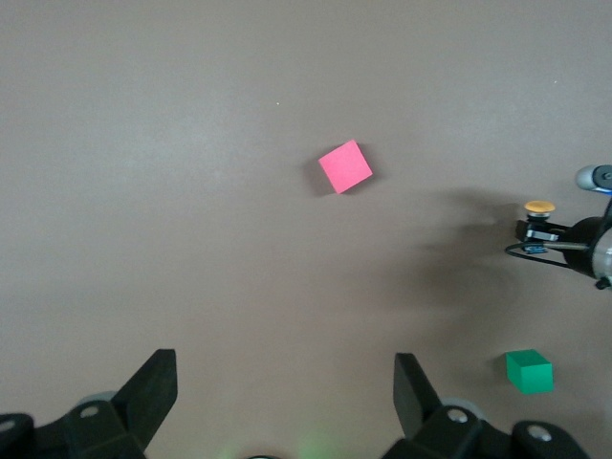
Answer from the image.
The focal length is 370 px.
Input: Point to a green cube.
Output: column 528, row 371
